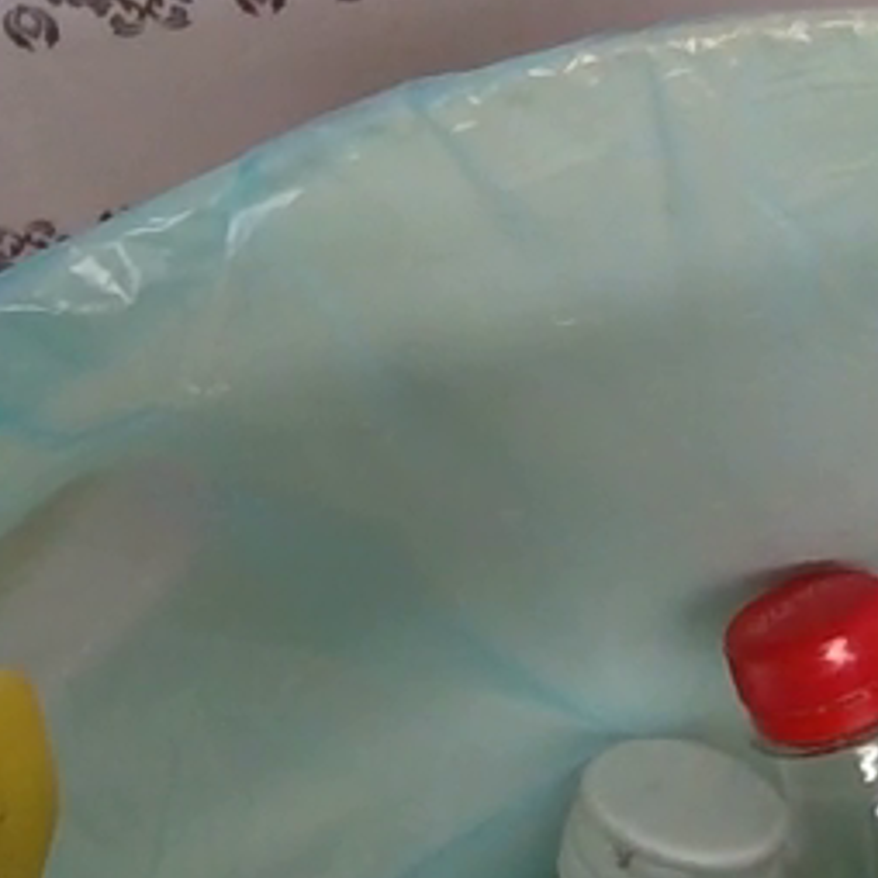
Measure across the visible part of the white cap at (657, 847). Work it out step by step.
Physical span ≈ 3.6 cm
Opposite edges: (566, 837), (779, 862)
Apparent span = sqrt((779 - 566)^2 + (862 - 837)^2) = 214 px
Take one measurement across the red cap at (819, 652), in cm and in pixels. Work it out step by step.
Physical span ≈ 2.6 cm
Opposite edges: (784, 581), (860, 733)
Apparent span = sqrt((860 - 784)^2 + (733 - 581)^2) = 170 px
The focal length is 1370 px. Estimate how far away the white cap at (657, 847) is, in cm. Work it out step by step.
Depth = focal length * physical span / apparent span = 1370 * 3.6 / 214 = 23.0 cm
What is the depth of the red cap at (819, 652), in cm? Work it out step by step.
Depth = focal length * physical span / apparent span = 1370 * 2.6 / 170 = 21.0 cm
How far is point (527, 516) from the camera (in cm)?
19.5
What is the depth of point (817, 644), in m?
0.216
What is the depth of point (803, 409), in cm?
19.5
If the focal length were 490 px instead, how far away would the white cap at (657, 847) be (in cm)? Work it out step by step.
Depth = focal length * physical span / apparent span = 490 * 3.6 / 214 = 8.2 cm
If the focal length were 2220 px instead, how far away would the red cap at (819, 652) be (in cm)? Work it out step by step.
Depth = focal length * physical span / apparent span = 2220 * 2.6 / 170 = 34.0 cm
